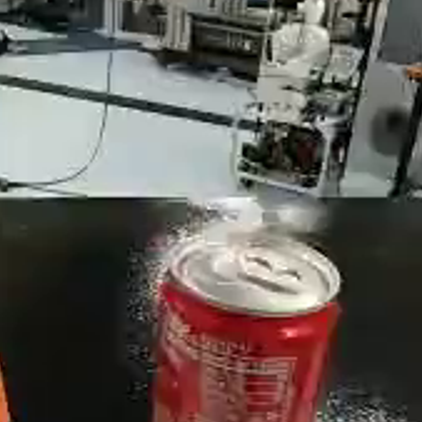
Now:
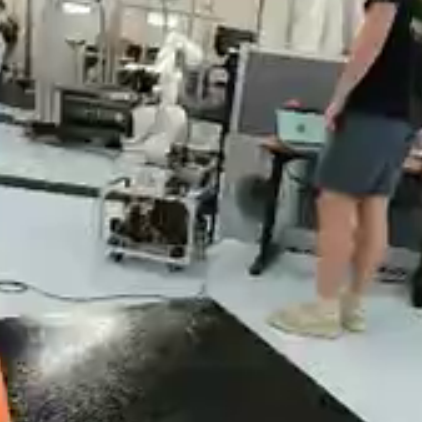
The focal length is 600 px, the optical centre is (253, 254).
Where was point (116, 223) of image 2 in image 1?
[248, 149]
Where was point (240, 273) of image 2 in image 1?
hidden
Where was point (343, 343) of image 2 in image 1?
out of view
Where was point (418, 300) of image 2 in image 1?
out of view
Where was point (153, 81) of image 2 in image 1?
out of view
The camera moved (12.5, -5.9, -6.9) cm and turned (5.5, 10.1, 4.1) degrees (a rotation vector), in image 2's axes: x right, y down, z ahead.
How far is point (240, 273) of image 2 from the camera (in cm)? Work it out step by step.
Same point in image 1: hidden, so can't triangulate
Estimated depth ≈ 335.5 cm
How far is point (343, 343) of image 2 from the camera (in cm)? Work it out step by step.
Same point in image 1: out of view, so can't triangulate
Estimated depth ≈ 267.3 cm
